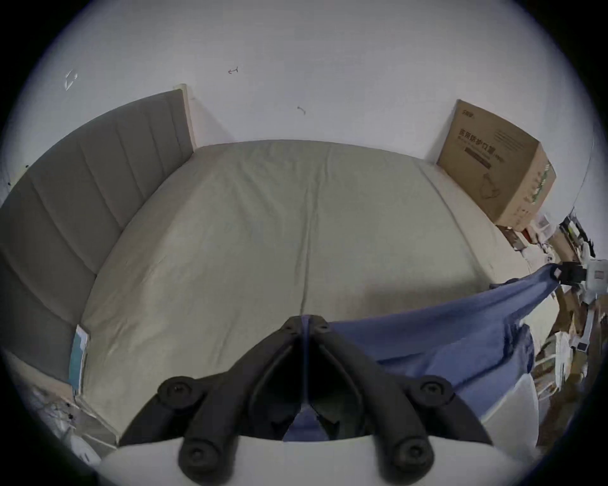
Estimate the camera's range to pixel [171, 180].
A) 81.9 centimetres B) 124.4 centimetres C) 35.5 centimetres D) 53.9 centimetres
D)
Estimate the camera's range to pixel [149, 279].
A) 54.7 centimetres B) 27.6 centimetres C) 215.9 centimetres D) 108.7 centimetres
B)
Estimate the camera's range to pixel [253, 297].
A) 11.7 centimetres B) 43.4 centimetres C) 18.1 centimetres D) 28.1 centimetres
D)
Estimate the camera's range to pixel [414, 157].
A) 42.0 centimetres B) 88.7 centimetres C) 187.4 centimetres
B)
Estimate the camera's range to pixel [184, 246].
A) 33.7 centimetres B) 63.5 centimetres
A)
